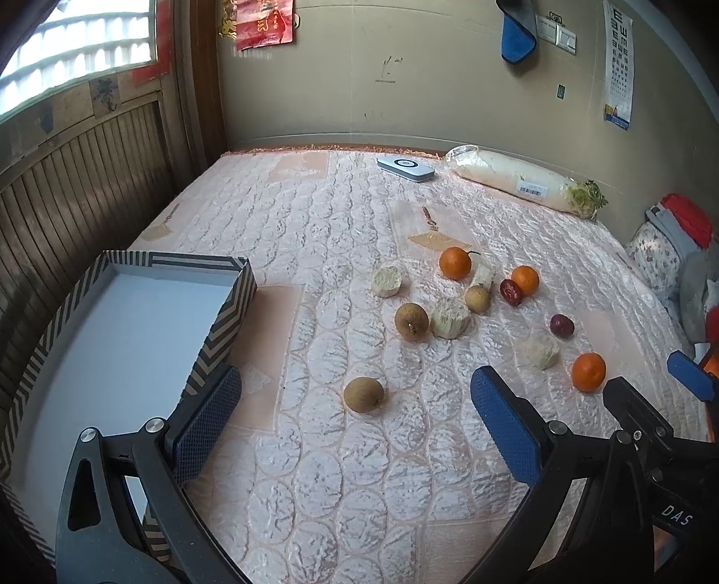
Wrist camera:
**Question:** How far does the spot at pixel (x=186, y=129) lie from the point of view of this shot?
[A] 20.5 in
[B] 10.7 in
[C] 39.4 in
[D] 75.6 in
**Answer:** [A]

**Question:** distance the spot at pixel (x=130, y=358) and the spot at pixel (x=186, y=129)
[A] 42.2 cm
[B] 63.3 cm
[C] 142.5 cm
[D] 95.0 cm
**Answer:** [B]

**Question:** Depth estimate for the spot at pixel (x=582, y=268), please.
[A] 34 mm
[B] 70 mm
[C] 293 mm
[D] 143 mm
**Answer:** [C]

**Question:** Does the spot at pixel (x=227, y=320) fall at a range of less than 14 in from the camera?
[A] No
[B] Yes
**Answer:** [B]

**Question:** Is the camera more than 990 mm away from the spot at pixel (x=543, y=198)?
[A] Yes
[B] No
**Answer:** [B]

